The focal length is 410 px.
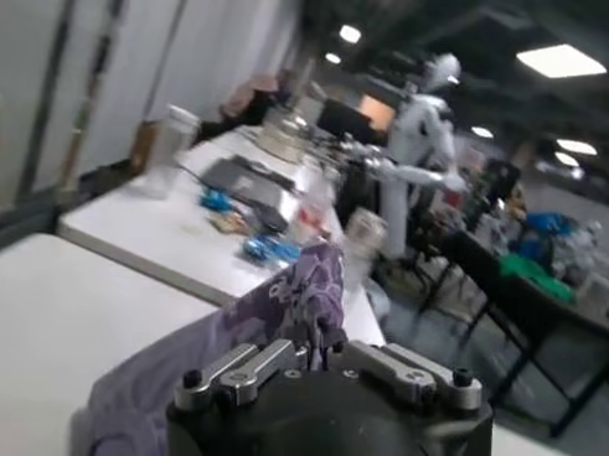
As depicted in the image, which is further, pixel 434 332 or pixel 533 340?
pixel 434 332

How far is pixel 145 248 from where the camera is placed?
672mm

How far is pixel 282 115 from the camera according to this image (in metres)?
2.212

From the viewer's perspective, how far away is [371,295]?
2471 mm

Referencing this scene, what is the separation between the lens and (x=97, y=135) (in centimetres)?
233.9

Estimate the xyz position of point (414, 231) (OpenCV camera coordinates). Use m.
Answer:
(1.048, 0.031, 3.939)

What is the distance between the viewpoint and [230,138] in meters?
2.152

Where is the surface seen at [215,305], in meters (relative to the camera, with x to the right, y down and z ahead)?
(-0.144, 0.125, 0.652)

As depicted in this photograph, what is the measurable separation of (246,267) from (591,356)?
2.505 m

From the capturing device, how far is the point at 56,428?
325 mm

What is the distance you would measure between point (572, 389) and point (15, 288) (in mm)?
2911

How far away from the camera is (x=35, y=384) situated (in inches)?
13.77

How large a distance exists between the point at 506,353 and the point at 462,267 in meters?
1.013

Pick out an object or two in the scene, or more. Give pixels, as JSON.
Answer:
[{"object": "patterned fabric", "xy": [302, 298]}]

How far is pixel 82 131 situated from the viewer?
66.1 centimetres

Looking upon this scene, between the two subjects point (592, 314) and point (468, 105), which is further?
point (468, 105)

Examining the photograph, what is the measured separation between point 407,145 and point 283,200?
108.3 cm

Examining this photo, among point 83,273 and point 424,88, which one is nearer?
point 83,273
